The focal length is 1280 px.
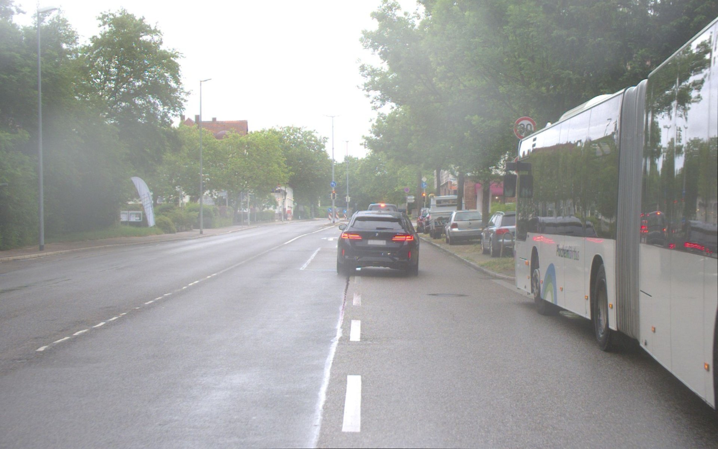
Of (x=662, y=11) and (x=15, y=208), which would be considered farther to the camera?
(x=15, y=208)

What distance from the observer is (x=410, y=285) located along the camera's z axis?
25.9m

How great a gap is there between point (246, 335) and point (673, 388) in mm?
5606

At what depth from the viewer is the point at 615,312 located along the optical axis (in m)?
13.9

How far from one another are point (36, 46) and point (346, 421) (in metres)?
52.7

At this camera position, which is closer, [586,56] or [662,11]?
[586,56]

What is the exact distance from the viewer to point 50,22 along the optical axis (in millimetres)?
60749

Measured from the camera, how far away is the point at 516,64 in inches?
1393

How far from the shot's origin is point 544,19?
28221 millimetres

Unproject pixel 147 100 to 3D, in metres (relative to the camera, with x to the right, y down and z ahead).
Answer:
(-11.57, -6.54, 70.95)

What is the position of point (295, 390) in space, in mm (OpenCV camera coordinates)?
(-489, 1353, 10224)

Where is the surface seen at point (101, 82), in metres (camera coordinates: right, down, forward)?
(-13.14, -7.02, 66.06)

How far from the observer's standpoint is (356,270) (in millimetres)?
29065

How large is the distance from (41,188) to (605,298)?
44389 mm

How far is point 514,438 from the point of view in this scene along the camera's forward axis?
321 inches

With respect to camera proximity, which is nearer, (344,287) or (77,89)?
(344,287)

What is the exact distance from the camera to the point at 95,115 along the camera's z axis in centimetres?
6319

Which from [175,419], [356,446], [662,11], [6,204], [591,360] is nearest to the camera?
[356,446]

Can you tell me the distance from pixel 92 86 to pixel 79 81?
11.1 feet

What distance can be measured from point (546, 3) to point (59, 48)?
1469 inches

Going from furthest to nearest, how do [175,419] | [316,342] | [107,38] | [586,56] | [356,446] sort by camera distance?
[107,38], [586,56], [316,342], [175,419], [356,446]

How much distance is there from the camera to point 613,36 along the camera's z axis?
96.9ft

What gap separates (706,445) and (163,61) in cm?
6648
